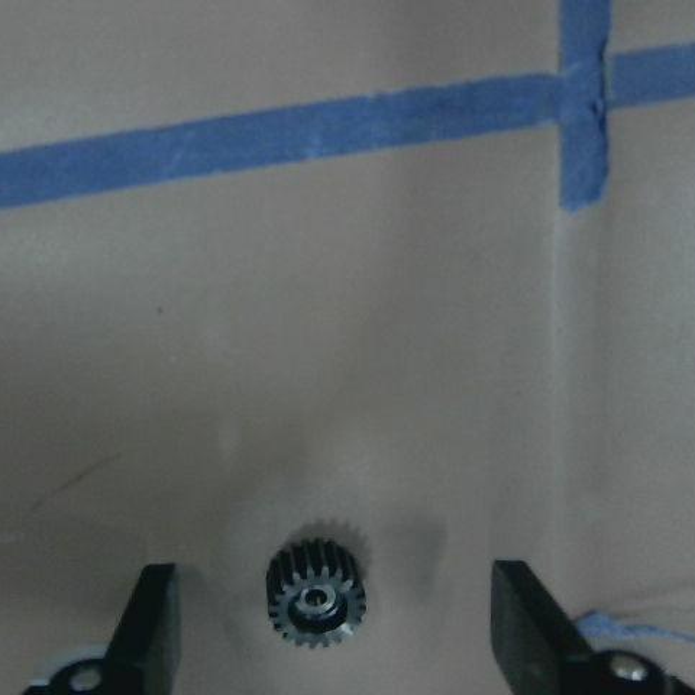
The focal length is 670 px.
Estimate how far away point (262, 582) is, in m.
0.157
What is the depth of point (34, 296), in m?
0.132
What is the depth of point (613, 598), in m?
0.168
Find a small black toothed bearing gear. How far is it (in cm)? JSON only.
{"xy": [316, 600], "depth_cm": 15.6}
